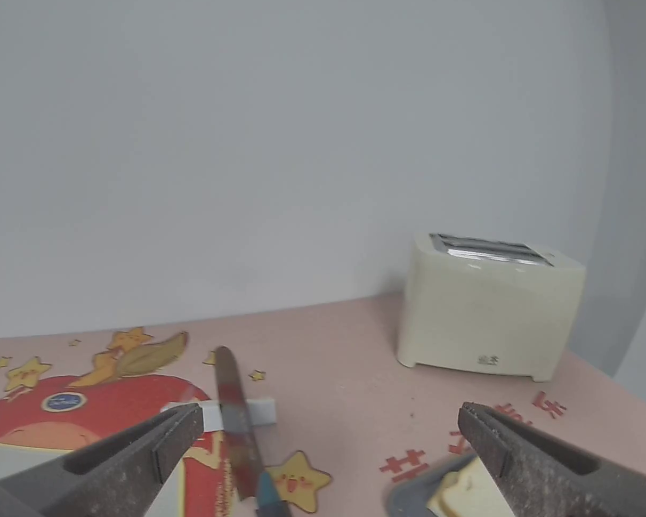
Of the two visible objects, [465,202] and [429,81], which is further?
[465,202]

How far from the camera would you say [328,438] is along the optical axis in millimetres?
243

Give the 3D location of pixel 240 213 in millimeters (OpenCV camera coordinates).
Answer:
(-142, -79, 470)

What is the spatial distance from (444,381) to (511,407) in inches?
3.49

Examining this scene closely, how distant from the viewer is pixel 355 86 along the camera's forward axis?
438mm

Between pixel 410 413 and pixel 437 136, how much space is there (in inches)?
17.89

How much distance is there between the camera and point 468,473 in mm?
185

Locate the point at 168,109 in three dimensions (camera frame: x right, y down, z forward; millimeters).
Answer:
(-264, -259, 413)

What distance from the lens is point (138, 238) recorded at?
0.460 meters

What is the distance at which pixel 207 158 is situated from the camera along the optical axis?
442 mm

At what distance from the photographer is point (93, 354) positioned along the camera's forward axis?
13.98 inches

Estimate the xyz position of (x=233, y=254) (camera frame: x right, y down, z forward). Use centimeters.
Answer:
(-15.9, -0.8, 48.5)

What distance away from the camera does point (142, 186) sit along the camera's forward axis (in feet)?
1.440

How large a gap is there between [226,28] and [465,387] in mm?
659

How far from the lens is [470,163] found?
0.488m

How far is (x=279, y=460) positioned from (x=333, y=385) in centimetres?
12.3

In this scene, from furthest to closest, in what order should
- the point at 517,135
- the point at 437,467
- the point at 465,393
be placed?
the point at 517,135 → the point at 465,393 → the point at 437,467

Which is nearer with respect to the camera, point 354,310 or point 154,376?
point 154,376

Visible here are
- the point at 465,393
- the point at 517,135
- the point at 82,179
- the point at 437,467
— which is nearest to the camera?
the point at 437,467

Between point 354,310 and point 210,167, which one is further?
point 354,310

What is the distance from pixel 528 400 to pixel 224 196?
53.7 cm

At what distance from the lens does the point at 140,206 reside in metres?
0.447

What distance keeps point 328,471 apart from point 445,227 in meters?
0.456
